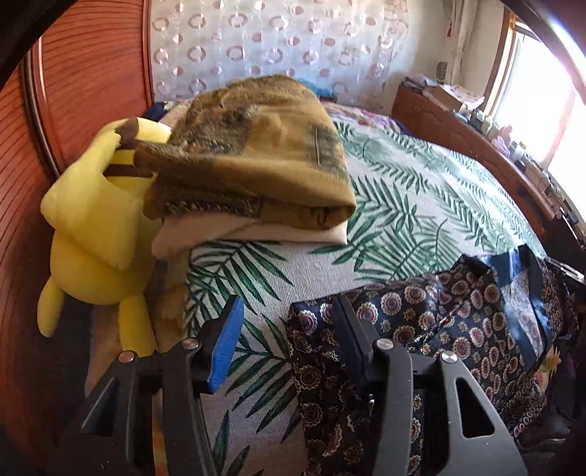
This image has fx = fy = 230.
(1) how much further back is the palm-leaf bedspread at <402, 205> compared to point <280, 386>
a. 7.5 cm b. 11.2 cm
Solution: b
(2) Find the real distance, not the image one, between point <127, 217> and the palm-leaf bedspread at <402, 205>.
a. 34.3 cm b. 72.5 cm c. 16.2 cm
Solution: a
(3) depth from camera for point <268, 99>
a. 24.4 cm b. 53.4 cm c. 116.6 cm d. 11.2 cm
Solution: a
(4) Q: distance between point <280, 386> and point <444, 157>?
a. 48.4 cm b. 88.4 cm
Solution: a
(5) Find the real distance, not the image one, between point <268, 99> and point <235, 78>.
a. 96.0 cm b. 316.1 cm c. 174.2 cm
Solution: c
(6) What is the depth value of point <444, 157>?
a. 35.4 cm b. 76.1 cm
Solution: a
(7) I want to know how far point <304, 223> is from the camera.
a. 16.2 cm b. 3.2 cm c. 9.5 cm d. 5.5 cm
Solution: a
